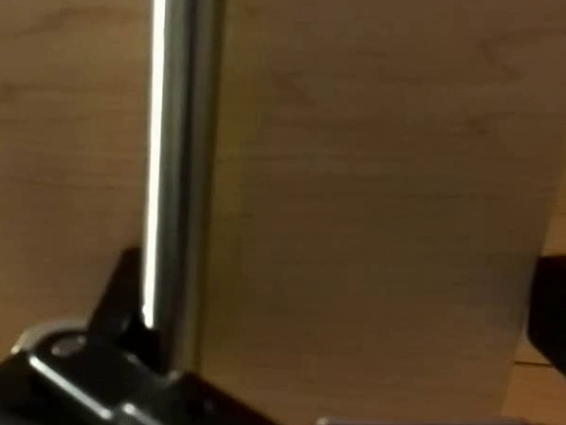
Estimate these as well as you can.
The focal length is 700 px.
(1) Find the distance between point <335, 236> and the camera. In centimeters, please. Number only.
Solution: 14.8
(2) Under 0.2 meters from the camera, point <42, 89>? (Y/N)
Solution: Y.
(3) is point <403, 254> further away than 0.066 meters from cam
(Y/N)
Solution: Y.
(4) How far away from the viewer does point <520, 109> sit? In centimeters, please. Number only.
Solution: 14.5
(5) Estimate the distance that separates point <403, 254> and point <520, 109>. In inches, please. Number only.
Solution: 1.5
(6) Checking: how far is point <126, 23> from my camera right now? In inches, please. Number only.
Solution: 5.0
